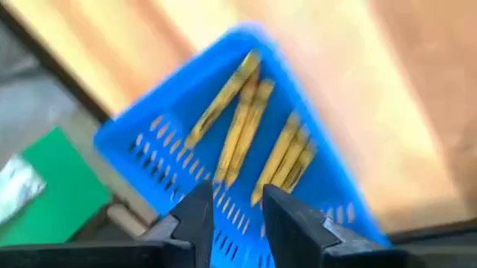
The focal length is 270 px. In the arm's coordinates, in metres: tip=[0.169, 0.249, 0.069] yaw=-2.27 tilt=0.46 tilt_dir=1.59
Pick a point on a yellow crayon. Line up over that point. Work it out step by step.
Yellow crayon: pixel (265, 89)
Going straight down, the gripper lands at: (279, 109)
Error right in the image ~ -0.010 m
Error up in the image ~ 0.013 m
Image right, in the arm's axes = (cos(yaw), sin(yaw)) = (cos(-2.27), sin(-2.27)) = (-0.644, -0.765)
Image up, in the arm's axes = (-sin(yaw), cos(yaw)) = (0.765, -0.644)
Move = error right * image right + error up * image up = -0.010 * (-0.644, -0.765) + 0.013 * (0.765, -0.644) = (0.016, -0.001) m
Target = tip + move = (0.169, 0.249) + (0.016, -0.001) = (0.185, 0.248) m
Distance to move = sqrt(0.016**2 + (-0.001)**2) = 0.016 m
Already lined up (within 0.02 m)? 0.016 < 0.02, so yes
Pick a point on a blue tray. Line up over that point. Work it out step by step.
Blue tray: pixel (138, 139)
Going straight down, the gripper lands at: (279, 109)
Error right in the image ~ -0.084 m
Error up in the image ~ -0.023 m
Image right, in the arm's axes = (cos(yaw), sin(yaw)) = (cos(-2.27), sin(-2.27)) = (-0.644, -0.765)
Image up, in the arm's axes = (-sin(yaw), cos(yaw)) = (0.765, -0.644)
Move = error right * image right + error up * image up = -0.084 * (-0.644, -0.765) + (-0.023) * (0.765, -0.644) = (0.037, 0.079) m
Target = tip + move = (0.169, 0.249) + (0.037, 0.079) = (0.206, 0.328) m
Distance to move = sqrt(0.037**2 + 0.079**2) = 0.087 m
Already lined up (within 0.02 m)? 0.087 >= 0.02, so no
